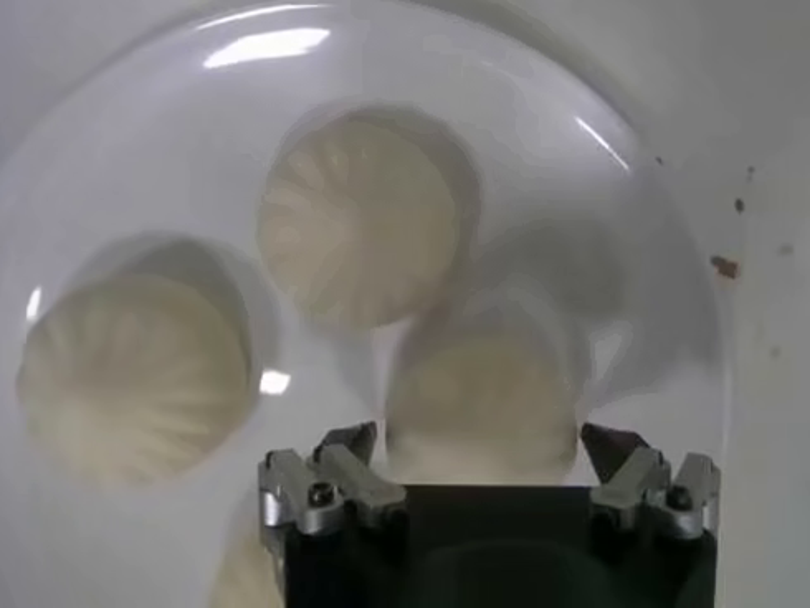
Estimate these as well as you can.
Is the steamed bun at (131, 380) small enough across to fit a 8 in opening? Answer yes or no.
yes

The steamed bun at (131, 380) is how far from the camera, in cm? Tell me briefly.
Relative to the camera, the steamed bun at (131, 380) sits at a depth of 20.6 cm.

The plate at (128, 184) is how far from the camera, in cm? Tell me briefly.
From the lens, the plate at (128, 184) is about 21.4 cm away.

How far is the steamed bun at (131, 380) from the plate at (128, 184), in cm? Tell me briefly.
The steamed bun at (131, 380) and the plate at (128, 184) sit about 7.8 cm from each other.

